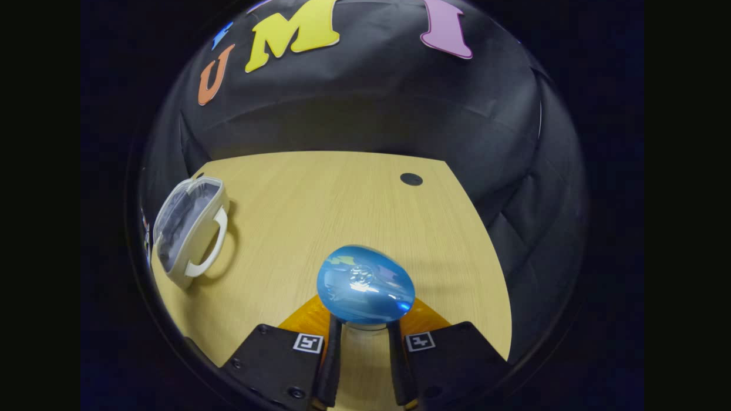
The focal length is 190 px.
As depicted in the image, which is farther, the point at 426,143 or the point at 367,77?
the point at 426,143

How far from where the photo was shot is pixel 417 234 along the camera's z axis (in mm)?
327

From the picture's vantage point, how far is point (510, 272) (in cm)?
74.8

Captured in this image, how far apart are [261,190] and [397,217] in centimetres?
32.1

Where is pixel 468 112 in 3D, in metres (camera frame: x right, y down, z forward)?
(0.333, -0.349, 0.492)

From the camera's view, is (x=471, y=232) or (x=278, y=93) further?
(x=278, y=93)

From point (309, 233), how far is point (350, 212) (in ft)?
0.301

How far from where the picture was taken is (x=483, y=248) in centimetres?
30.4

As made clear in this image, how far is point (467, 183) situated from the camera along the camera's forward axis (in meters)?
0.703

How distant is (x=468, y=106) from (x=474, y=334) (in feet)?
2.171

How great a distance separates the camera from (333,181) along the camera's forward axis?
0.449 m

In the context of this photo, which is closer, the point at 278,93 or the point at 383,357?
the point at 383,357

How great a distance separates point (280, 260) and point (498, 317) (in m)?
0.361

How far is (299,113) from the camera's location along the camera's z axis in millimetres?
530

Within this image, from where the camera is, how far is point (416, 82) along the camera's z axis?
44.2cm

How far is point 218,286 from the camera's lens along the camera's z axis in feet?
0.687

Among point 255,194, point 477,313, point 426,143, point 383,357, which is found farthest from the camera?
point 426,143

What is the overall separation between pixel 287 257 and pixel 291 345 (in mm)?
234

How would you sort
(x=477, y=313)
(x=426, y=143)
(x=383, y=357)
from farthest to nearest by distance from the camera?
(x=426, y=143) → (x=477, y=313) → (x=383, y=357)

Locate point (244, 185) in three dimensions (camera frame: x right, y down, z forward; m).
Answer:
(-0.312, -0.066, 0.429)

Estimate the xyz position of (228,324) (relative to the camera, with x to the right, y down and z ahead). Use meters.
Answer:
(-0.194, 0.185, 0.164)

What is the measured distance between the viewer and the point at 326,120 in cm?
54.8

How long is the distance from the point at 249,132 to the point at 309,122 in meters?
0.240
